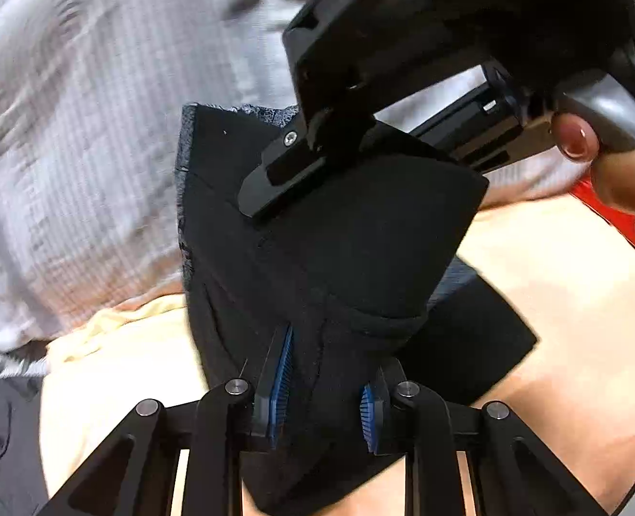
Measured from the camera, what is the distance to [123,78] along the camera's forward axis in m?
0.226

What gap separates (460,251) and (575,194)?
323mm

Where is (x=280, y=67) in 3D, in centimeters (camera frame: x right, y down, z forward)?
(-4.0, -20.1, 26.6)

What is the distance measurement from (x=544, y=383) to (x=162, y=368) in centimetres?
43.3

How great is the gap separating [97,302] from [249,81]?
0.361m

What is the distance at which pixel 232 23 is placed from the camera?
23.1cm

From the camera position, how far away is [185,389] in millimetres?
288

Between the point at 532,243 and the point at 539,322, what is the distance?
133 mm

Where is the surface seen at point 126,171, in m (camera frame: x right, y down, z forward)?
(-0.219, -0.098, 0.279)

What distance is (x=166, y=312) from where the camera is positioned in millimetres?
354

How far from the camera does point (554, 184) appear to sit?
38.1 cm

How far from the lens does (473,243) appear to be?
0.365 m

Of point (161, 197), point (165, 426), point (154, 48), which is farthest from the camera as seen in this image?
point (161, 197)

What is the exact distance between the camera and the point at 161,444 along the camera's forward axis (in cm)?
5.7

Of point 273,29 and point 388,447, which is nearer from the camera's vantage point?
point 388,447

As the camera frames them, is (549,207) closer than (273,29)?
No

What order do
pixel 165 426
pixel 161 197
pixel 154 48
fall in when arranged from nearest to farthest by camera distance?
1. pixel 165 426
2. pixel 154 48
3. pixel 161 197

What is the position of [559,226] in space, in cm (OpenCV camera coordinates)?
(38.6, -4.9, 35.7)

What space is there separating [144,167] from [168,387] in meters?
0.252

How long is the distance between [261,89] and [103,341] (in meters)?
0.385

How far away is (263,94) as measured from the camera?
0.907 feet

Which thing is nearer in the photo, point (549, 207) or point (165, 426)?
point (165, 426)

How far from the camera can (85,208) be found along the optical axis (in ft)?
0.908
